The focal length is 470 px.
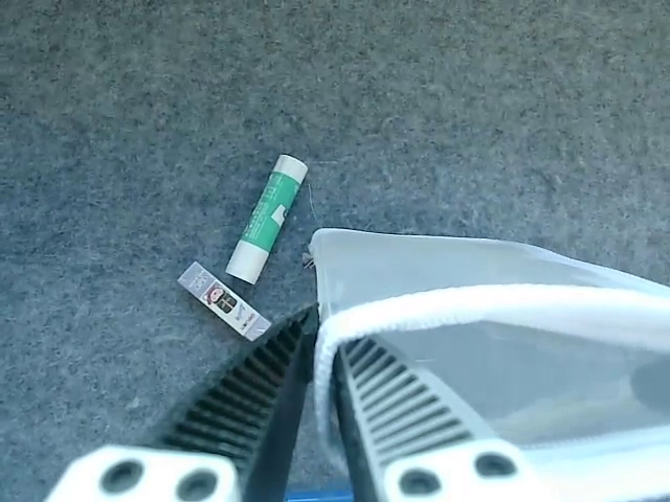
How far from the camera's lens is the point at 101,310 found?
27.5cm

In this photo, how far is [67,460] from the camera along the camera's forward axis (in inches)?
10.38

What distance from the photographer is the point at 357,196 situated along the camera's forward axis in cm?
29.5

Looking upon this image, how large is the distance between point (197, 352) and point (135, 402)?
0.141 ft

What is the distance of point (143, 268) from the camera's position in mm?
280

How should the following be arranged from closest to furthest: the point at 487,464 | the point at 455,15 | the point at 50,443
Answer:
the point at 487,464 < the point at 50,443 < the point at 455,15

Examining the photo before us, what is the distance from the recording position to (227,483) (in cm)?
7.2

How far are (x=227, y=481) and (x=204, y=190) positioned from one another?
236 mm

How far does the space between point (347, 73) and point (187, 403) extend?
10.12 inches

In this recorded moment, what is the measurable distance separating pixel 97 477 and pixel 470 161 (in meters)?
0.277

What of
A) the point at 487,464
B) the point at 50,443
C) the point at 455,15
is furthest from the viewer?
the point at 455,15

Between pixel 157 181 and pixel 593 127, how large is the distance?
28.2cm

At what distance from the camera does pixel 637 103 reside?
31.9 cm

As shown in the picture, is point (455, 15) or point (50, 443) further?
point (455, 15)

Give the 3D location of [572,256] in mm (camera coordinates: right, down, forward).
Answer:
(150, 5, 302)

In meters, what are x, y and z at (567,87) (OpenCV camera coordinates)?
(0.154, -0.107, 0.315)

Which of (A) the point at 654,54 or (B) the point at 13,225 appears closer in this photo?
(B) the point at 13,225

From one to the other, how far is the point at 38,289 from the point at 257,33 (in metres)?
0.203

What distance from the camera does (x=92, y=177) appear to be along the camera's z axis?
0.933ft

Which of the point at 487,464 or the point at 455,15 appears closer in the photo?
the point at 487,464

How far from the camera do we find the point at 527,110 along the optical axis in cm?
31.1

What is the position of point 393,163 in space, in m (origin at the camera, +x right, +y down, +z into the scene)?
(0.036, -0.054, 0.299)

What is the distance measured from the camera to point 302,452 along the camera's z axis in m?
0.272
